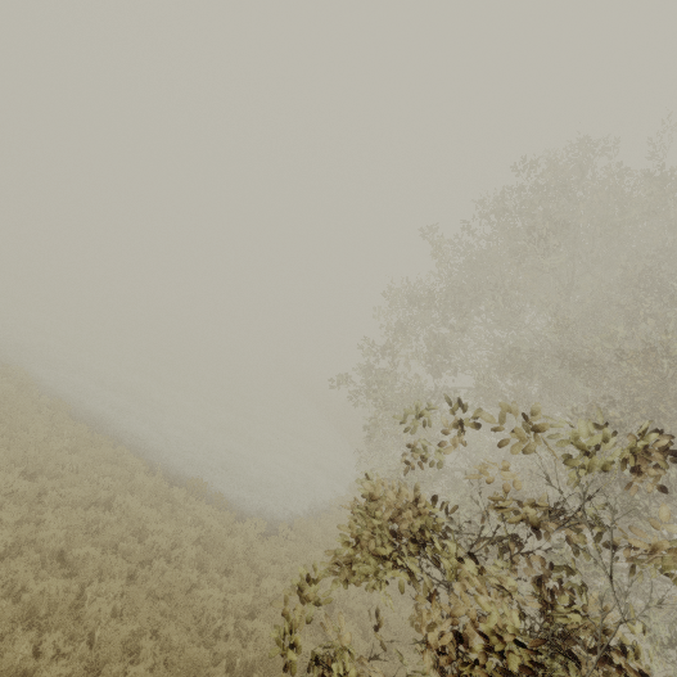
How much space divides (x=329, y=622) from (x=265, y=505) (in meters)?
12.7

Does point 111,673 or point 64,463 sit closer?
point 111,673

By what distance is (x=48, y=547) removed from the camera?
7.27m

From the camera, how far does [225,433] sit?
20.6 meters

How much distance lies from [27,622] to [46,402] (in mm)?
9119

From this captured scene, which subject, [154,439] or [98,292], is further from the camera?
[98,292]

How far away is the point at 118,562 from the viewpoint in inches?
296

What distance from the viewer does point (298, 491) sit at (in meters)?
17.2

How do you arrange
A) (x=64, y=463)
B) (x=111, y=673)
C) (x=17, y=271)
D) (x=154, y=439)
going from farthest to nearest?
1. (x=17, y=271)
2. (x=154, y=439)
3. (x=64, y=463)
4. (x=111, y=673)

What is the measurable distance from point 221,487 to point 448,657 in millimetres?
13048

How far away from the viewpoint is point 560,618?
99.0 inches

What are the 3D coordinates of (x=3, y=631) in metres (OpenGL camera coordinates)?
(-4.66, -4.08, -5.47)

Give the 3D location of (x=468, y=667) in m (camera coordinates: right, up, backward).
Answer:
(0.68, -1.74, -2.17)

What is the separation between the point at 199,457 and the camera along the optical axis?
51.3 ft

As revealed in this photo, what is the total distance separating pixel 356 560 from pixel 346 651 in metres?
1.04

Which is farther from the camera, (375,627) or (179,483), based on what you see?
(179,483)

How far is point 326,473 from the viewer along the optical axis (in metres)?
21.8

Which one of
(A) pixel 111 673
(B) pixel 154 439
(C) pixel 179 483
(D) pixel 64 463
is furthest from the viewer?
(B) pixel 154 439

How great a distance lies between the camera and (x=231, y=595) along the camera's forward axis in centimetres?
818
